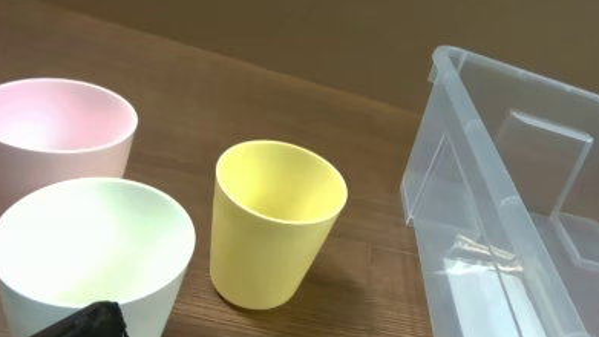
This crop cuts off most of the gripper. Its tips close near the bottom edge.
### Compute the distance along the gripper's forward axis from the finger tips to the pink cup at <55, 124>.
205 millimeters

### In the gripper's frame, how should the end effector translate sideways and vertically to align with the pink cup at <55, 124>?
188 millimeters to the left; 45 millimeters down

